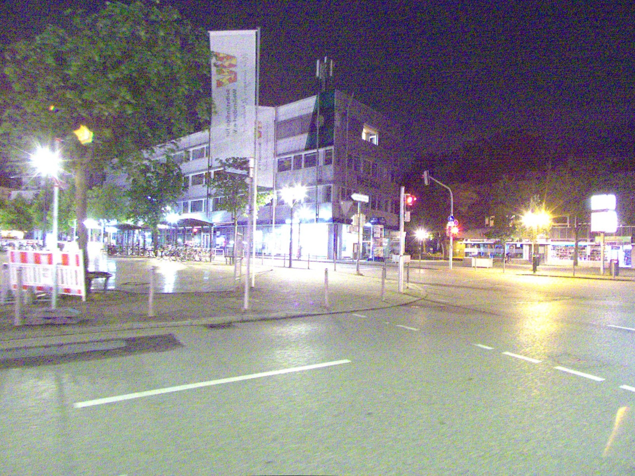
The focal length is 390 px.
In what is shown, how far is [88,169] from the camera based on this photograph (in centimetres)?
953

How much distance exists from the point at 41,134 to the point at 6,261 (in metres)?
2.95

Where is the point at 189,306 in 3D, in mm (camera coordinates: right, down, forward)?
(-2688, 1387, 8072)

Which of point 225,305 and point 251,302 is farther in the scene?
point 251,302

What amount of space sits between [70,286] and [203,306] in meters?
3.03

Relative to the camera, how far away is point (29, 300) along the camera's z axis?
25.2ft

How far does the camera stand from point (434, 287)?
47.5ft

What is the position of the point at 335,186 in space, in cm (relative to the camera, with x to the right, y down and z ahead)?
(182, -497, 3960)

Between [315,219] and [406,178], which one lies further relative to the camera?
[406,178]

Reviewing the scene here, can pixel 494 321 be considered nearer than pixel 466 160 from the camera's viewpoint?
Yes

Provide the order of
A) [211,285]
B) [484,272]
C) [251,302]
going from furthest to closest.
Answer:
[484,272]
[211,285]
[251,302]

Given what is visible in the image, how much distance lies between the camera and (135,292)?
30.5ft

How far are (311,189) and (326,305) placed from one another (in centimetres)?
3193

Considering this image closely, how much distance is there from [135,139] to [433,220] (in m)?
41.9

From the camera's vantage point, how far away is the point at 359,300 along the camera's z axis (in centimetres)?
1010

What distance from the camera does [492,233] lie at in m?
45.1

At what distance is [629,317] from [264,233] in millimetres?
40209

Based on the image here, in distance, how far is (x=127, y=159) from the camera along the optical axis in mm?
9709

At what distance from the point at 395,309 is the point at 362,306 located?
766 mm

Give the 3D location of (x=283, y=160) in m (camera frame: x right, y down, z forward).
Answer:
(-3.80, -8.25, 43.20)

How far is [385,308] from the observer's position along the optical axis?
937cm

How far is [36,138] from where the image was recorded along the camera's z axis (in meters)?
8.52

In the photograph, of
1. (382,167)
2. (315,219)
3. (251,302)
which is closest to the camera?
(251,302)
